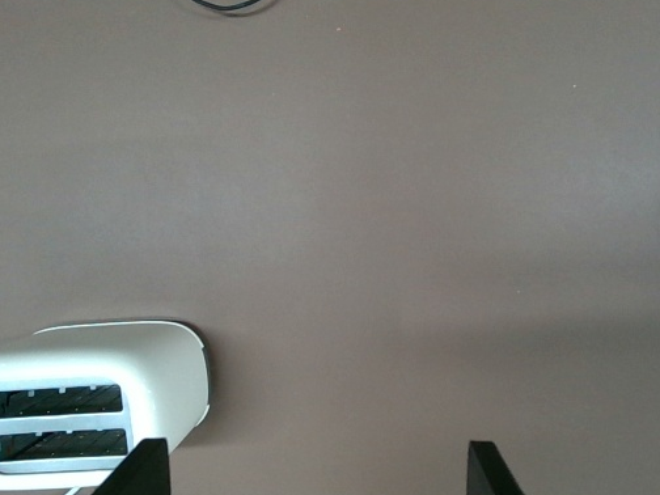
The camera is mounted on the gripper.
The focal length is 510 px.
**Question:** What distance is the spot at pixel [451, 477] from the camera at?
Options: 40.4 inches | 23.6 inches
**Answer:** 23.6 inches

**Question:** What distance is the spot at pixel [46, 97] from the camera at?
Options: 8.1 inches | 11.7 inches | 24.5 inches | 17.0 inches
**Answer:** 24.5 inches

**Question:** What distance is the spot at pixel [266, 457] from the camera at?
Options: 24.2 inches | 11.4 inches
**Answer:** 24.2 inches

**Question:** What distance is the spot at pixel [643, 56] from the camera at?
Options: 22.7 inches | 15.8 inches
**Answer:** 22.7 inches

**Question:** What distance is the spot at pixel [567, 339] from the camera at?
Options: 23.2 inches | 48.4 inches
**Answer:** 23.2 inches

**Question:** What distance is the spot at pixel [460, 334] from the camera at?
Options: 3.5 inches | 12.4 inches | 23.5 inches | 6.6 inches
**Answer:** 23.5 inches

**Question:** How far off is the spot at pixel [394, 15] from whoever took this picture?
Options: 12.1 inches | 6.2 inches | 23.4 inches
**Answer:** 23.4 inches

